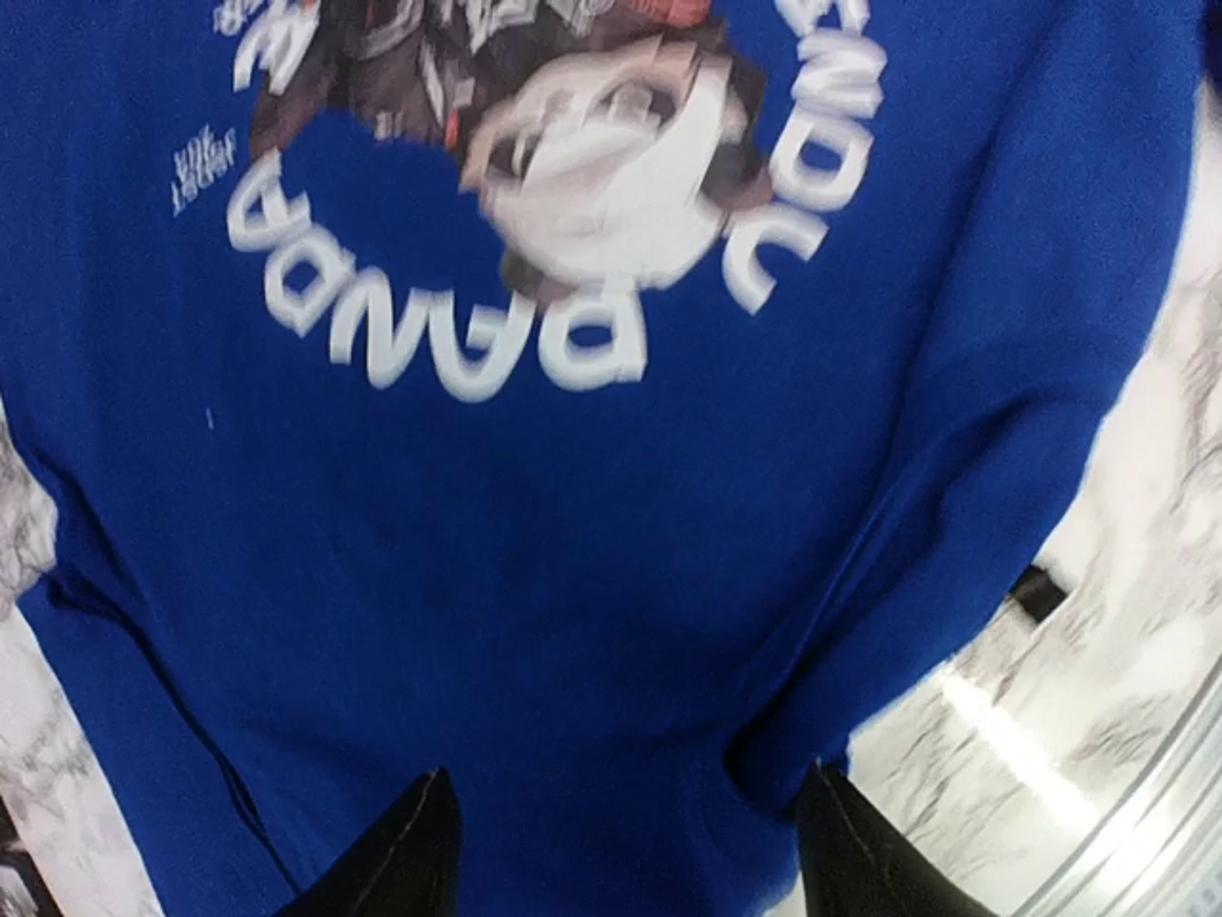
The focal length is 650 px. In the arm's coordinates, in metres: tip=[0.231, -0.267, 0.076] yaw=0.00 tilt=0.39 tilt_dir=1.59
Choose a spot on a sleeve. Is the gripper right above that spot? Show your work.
Sleeve: pixel (1054, 281)
Going straight down, the gripper lands at: (631, 661)
Offset right in the picture ≈ 0.121 m
Offset up in the picture ≈ 0.101 m
Picture right, in the arm's axes = (cos(yaw), sin(yaw)) = (cos(0.00), sin(0.00)) = (1.000, 0.000)
Picture up, in the arm's axes = (-sin(yaw), cos(yaw)) = (0.000, 1.000)
Move = offset right × picture right + offset up × picture up = 0.121 × (1.000, 0.000) + 0.101 × (0.000, 1.000) = (0.121, 0.101) m
Goal = tip + move = (0.231, -0.267) + (0.121, 0.101) = (0.352, -0.166) m
Length of the move = √(0.121² + 0.101²) = 0.158 m
Lined up (within 0.02 m)? 0.158 ≥ 0.02, so no
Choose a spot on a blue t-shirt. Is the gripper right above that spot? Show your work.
Blue t-shirt: pixel (545, 400)
Going straight down, the gripper lands at: (631, 661)
Offset right in the picture ≈ -0.021 m
Offset up in the picture ≈ 0.069 m
Picture right, in the arm's axes = (cos(yaw), sin(yaw)) = (cos(0.00), sin(0.00)) = (1.000, 0.000)
Picture up, in the arm's axes = (-sin(yaw), cos(yaw)) = (0.000, 1.000)
Move = offset right × picture right + offset up × picture up = -0.021 × (1.000, 0.000) + 0.069 × (0.000, 1.000) = (-0.021, 0.069) m
Goal = tip + move = (0.231, -0.267) + (-0.021, 0.069) = (0.210, -0.198) m
Length of the move = √((-0.021)² + 0.069²) = 0.072 m
Lined up (within 0.02 m)? 0.072 ≥ 0.02, so no
